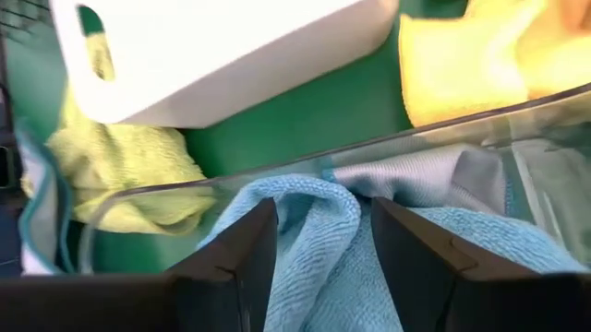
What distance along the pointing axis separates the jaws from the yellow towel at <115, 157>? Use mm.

~125 mm

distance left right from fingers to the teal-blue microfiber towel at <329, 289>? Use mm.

right by 3 mm

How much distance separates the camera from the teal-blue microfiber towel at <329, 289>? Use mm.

~125 mm

